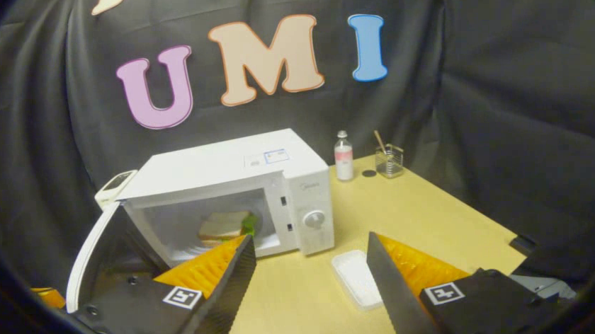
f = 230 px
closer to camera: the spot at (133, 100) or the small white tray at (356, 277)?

Looks like the small white tray at (356, 277).

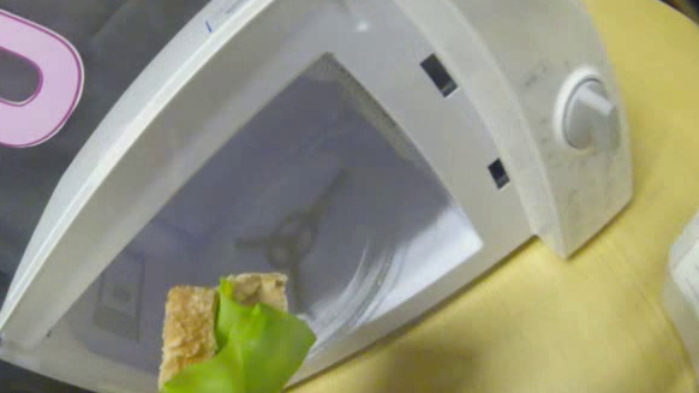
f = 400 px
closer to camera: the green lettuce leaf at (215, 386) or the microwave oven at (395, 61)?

Looks like the green lettuce leaf.

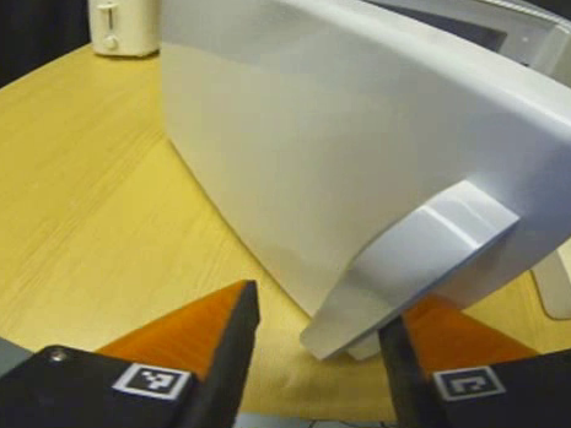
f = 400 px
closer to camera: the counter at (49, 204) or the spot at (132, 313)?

Looks like the spot at (132, 313).

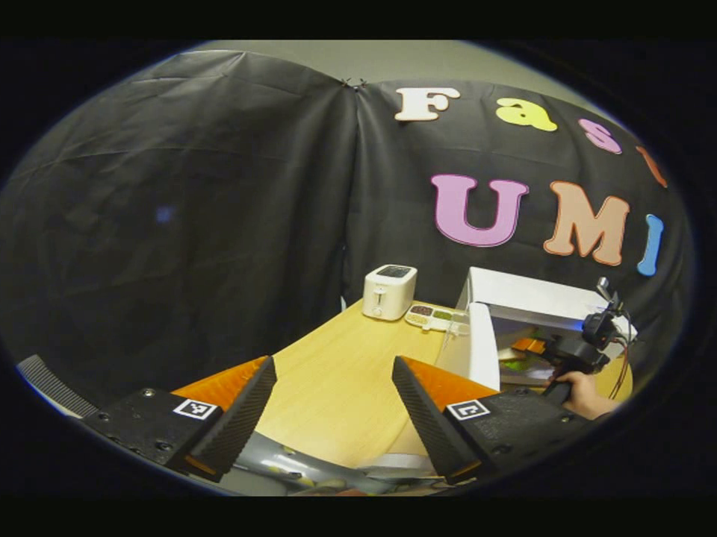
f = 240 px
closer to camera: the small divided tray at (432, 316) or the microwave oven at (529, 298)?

Looks like the microwave oven.

